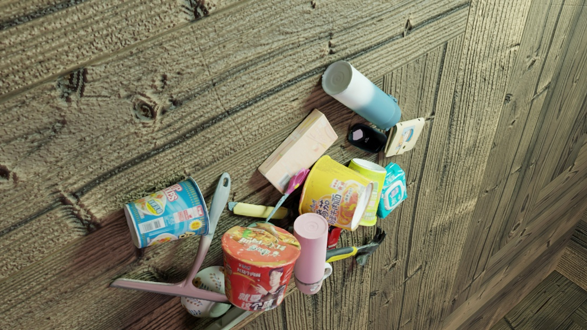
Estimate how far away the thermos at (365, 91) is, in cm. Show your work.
Edges: (325, 69), (396, 124)
Real size across the view ≈ 17.0 cm
Size in the image = sqrt((396 - 325)^2 + (124 - 69)^2) = 90 px
Focal length ≈ 490 px
Depth = focal length * real size / size in the image = 490 * 17.0 / 90 = 92.6 cm
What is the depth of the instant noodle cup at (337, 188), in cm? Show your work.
Edges: (305, 180), (367, 204)
Real size across the view ≈ 13.3 cm
Size in the image = sqrt((367 - 305)^2 + (204 - 180)^2) = 66 px
Depth = focal length * real size / size in the image = 490 * 13.3 / 66 = 98.7 cm
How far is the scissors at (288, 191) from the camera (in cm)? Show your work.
Edges: (309, 169), (265, 220)
Real size across the view ≈ 13.0 cm
Size in the image = sqrt((309 - 265)^2 + (220 - 169)^2) = 67 px
Depth = focal length * real size / size in the image = 490 * 13.0 / 67 = 95.1 cm
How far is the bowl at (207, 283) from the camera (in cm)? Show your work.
Edges: (210, 266), (211, 317)
Real size across the view ≈ 10.3 cm
Size in the image = sqrt((211 - 210)^2 + (317 - 266)^2) = 51 px
Depth = focal length * real size / size in the image = 490 * 10.3 / 51 = 99.0 cm
